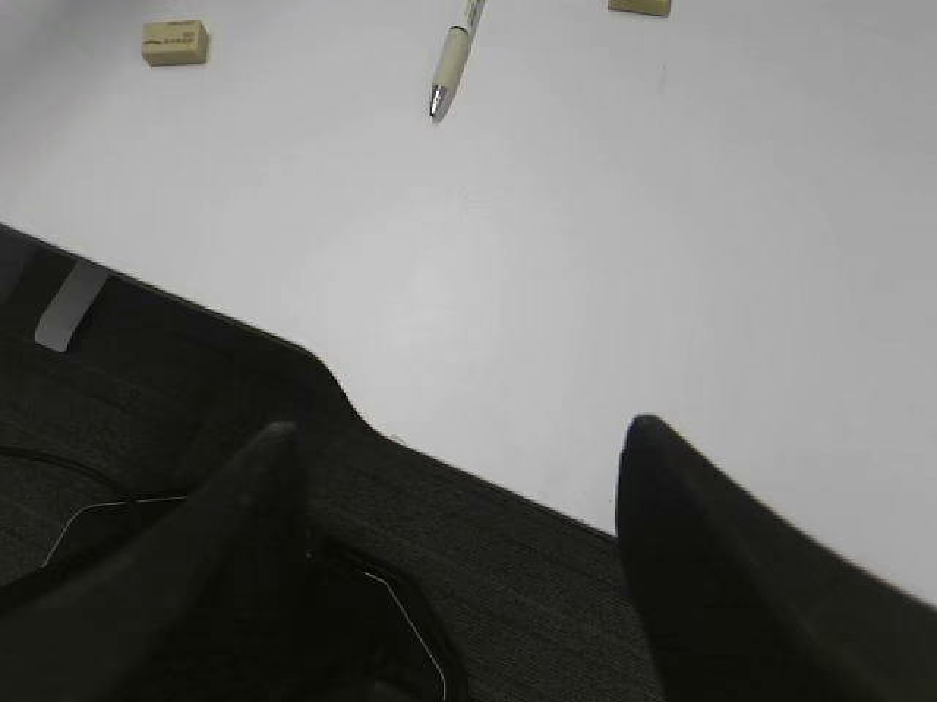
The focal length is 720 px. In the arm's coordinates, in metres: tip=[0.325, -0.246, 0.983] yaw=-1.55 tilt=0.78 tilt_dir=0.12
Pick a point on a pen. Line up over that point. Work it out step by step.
Pen: pixel (457, 47)
Going straight down, the gripper lands at: (514, 572)
Offset right in the image ≈ -0.017 m
Offset up in the image ≈ 0.256 m
Image right, in the arm's axes = (cos(yaw), sin(yaw)) = (cos(-1.55), sin(-1.55)) = (0.021, -1.000)
Image up, in the arm's axes = (-sin(yaw), cos(yaw)) = (1.000, 0.021)
Move = offset right × image right + offset up × image up = -0.017 × (0.021, -1.000) + 0.256 × (1.000, 0.021) = (0.256, 0.022) m
Target = tip + move = (0.325, -0.246) + (0.256, 0.022) = (0.581, -0.224) m
Length of the move = √(0.256² + 0.022²) = 0.257 m
Lined up before the move (within 0.02 m)? 0.257 ≥ 0.02, so no
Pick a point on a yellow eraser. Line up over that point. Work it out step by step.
Yellow eraser: pixel (170, 43)
Going straight down, the gripper lands at: (514, 572)
Offset right in the image ≈ -0.174 m
Offset up in the image ≈ 0.267 m
Image right, in the arm's axes = (cos(yaw), sin(yaw)) = (cos(-1.55), sin(-1.55)) = (0.021, -1.000)
Image up, in the arm's axes = (-sin(yaw), cos(yaw)) = (1.000, 0.021)
Move = offset right × image right + offset up × image up = -0.174 × (0.021, -1.000) + 0.267 × (1.000, 0.021) = (0.263, 0.180) m
Target = tip + move = (0.325, -0.246) + (0.263, 0.180) = (0.588, -0.066) m
Length of the move = √(0.263² + 0.180²) = 0.319 m
Lined up before the move (within 0.02 m)? 0.319 ≥ 0.02, so no
